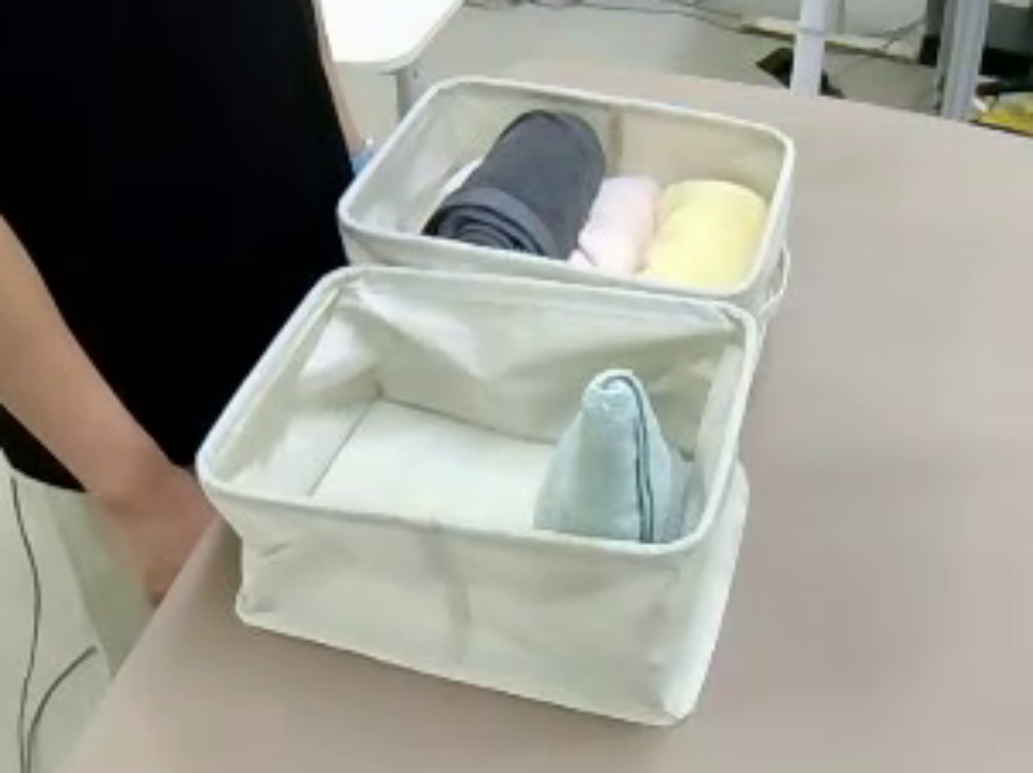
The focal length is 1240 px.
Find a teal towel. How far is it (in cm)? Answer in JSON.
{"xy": [620, 487], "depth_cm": 58.9}
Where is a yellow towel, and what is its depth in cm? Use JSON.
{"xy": [709, 224], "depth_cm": 83.8}
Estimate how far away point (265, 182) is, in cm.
82.3
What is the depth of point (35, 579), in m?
1.971
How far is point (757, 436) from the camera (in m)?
0.828
